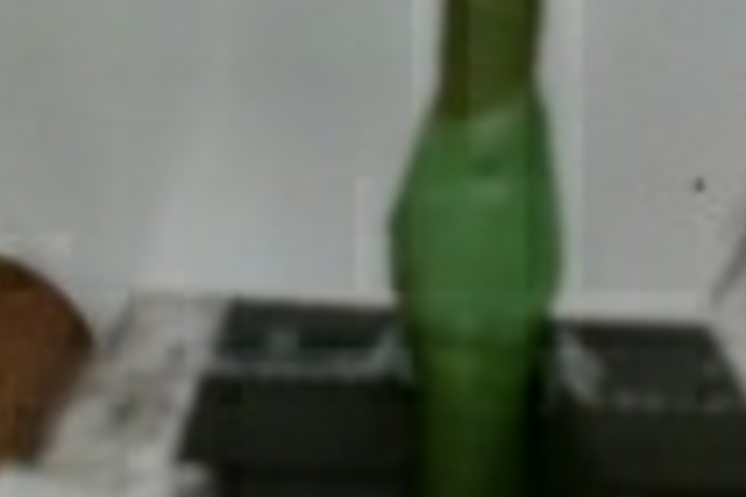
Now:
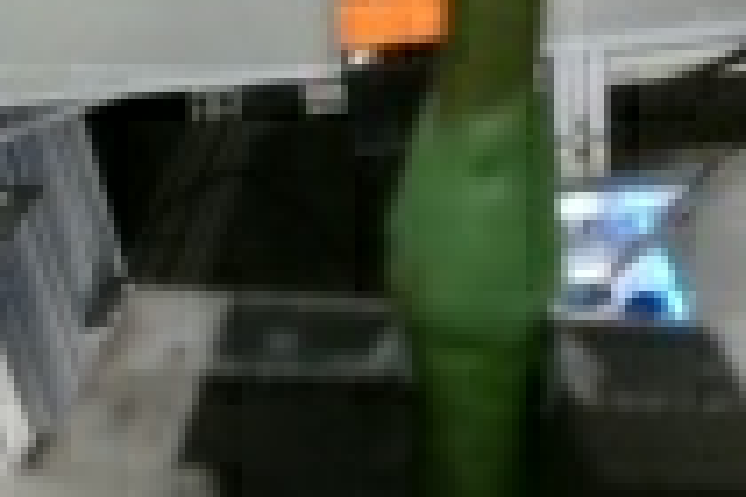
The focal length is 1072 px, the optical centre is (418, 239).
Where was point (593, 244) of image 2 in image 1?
out of view
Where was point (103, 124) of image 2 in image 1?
out of view
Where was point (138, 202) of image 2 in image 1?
out of view
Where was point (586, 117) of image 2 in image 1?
out of view
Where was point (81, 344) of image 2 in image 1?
out of view
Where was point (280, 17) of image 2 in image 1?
out of view
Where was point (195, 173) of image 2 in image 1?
out of view
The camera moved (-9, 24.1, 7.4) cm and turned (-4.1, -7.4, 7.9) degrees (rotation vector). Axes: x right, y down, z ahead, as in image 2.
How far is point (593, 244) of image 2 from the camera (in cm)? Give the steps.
Match in image 1: out of view, so can't triangulate
Depth ~ 49.6 cm
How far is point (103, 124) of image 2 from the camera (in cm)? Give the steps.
Match in image 1: out of view, so can't triangulate
Depth ~ 108.9 cm
